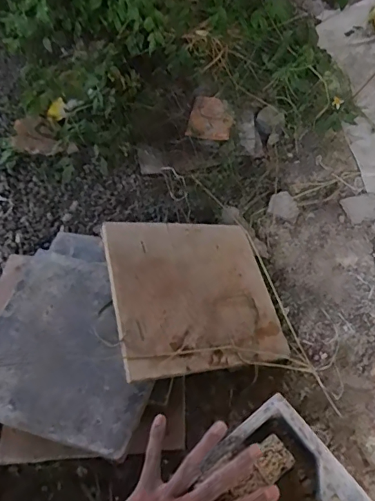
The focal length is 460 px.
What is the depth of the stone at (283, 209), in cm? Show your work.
Endpoints: (269, 200), (299, 212)
True size ≈ 6.0 cm
Size in the image = √((299 - 269)² + (212 - 200)²) = 32 px
Distance = focal length × true size / size in the image = 460 × 6.0 / 32 = 86.2 cm
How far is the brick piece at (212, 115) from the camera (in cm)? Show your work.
Endpoints: (217, 97), (206, 140)
True size ≈ 8.7 cm
Size in the image = √((217 - 206)² + (140 - 97)²) = 44 px
Distance = focal length × true size / size in the image = 460 × 8.7 / 44 = 91.0 cm
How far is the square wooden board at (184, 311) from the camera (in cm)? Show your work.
Endpoints: (112, 301), (273, 302)
True size ≈ 24.2 cm
Size in the image = √((273 - 112)² + (302 - 301)²) = 161 px
Distance = focal length × true size / size in the image = 460 × 24.2 / 161 = 69.1 cm
